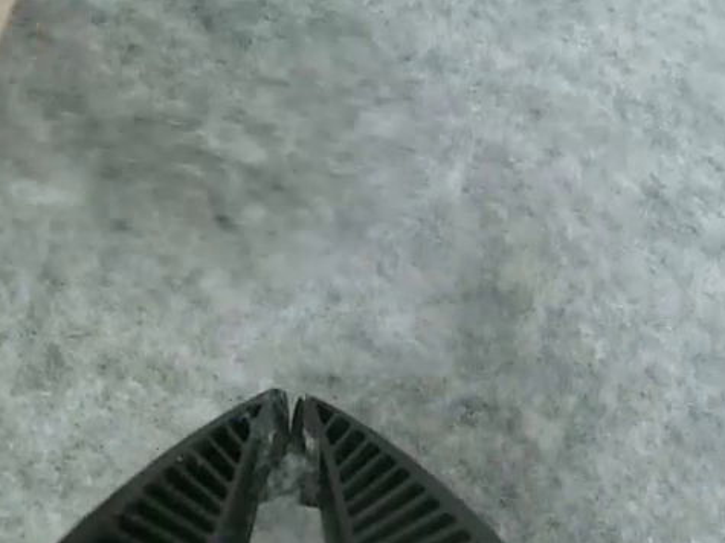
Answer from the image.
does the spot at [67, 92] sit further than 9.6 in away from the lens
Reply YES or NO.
NO
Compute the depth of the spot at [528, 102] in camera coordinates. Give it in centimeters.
20.3 cm
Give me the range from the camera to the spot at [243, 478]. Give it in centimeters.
10.9 cm
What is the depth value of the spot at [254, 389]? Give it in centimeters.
15.6 cm
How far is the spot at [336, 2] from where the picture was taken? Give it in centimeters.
19.4 cm
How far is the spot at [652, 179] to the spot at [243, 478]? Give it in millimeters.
155 mm
